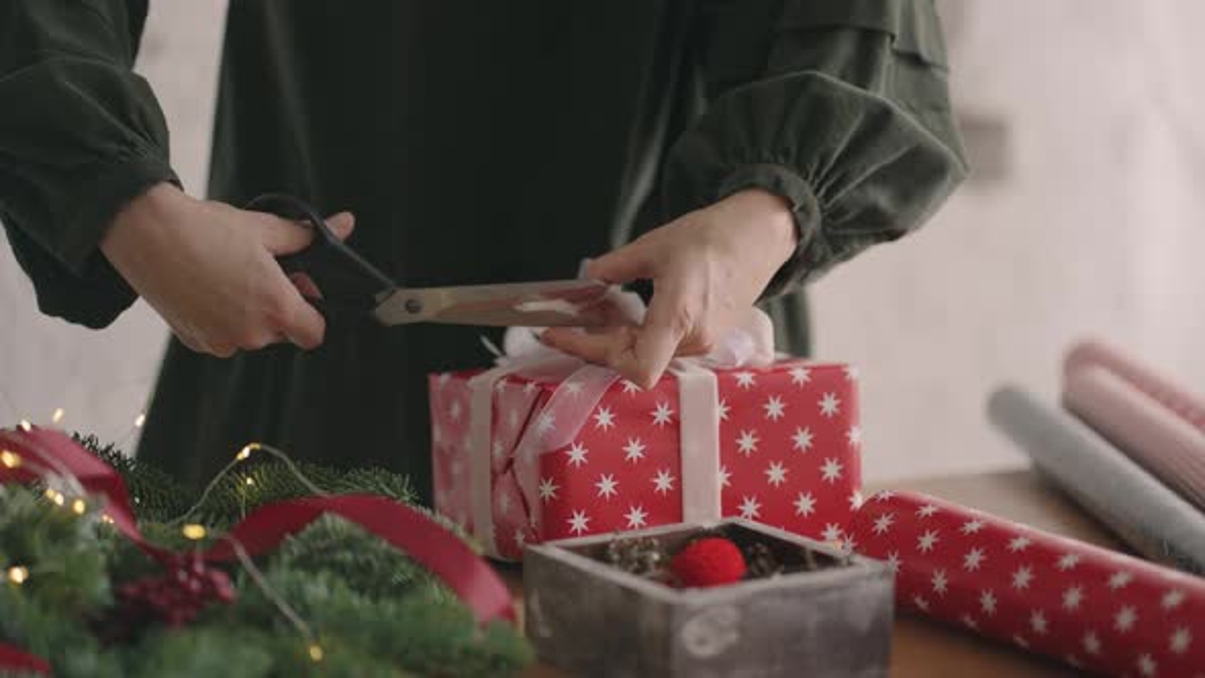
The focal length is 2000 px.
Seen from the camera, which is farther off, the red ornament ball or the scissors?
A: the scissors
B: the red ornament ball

A

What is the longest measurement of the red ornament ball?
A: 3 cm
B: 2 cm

A

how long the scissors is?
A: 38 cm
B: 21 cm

B

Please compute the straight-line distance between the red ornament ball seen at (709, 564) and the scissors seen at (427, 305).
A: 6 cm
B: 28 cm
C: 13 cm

B

